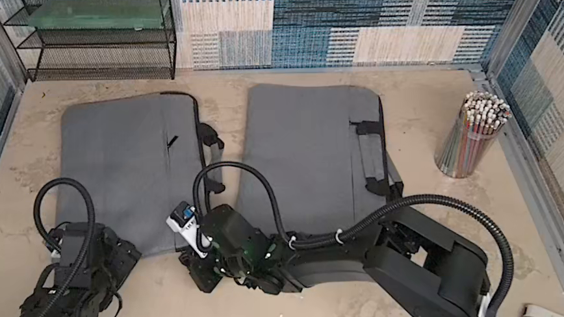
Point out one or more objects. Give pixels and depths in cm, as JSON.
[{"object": "cup of pencils", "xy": [481, 115], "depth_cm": 90.0}, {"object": "green tray on shelf", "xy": [100, 14], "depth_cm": 95.1}, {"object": "black wire mesh shelf", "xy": [76, 6], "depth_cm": 99.6}]
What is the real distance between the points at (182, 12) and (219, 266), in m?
0.603
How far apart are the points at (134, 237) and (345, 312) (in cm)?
40.8
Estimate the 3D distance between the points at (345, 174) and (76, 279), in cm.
55.2
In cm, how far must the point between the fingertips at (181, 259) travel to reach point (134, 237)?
10.1
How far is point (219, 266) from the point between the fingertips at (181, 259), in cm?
14.3
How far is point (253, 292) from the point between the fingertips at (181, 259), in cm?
22.9
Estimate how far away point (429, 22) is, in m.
1.172
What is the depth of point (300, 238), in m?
0.686
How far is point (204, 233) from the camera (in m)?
0.739
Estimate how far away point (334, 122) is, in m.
1.088
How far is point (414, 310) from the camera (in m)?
0.537
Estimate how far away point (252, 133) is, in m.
1.081
